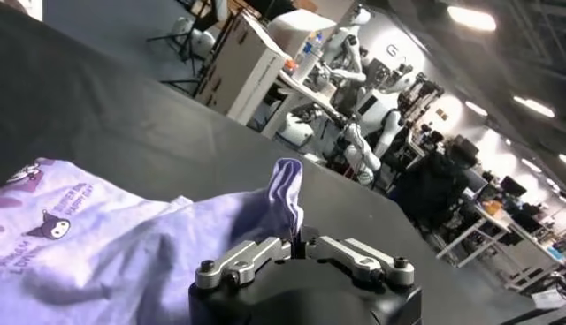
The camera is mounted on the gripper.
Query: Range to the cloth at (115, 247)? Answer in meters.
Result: 0.23 m
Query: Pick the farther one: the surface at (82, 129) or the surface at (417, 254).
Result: the surface at (417, 254)
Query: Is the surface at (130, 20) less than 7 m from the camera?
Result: yes
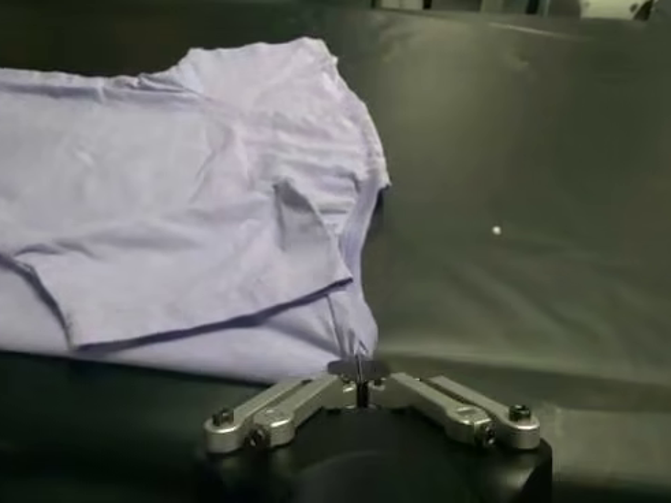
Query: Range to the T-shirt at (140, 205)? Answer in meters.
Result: 0.32 m
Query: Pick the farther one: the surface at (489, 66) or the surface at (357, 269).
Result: the surface at (489, 66)
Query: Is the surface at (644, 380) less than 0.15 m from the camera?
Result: no
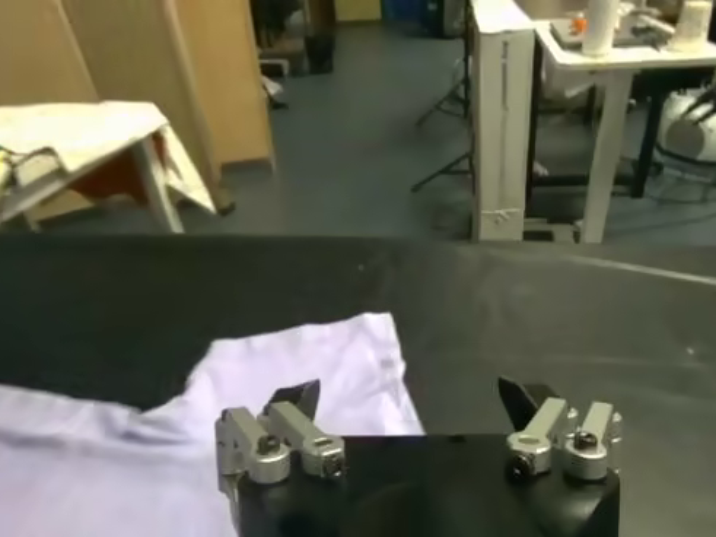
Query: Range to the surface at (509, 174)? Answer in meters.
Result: 1.15 m
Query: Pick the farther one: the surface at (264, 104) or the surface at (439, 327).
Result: the surface at (264, 104)
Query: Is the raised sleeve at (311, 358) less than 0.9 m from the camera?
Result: yes
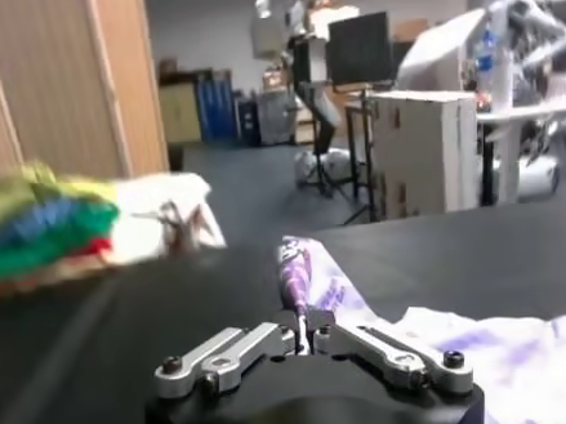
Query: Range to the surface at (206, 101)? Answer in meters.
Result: 7.92 m
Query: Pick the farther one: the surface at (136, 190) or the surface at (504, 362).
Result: the surface at (136, 190)
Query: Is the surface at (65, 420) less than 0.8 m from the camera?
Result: yes
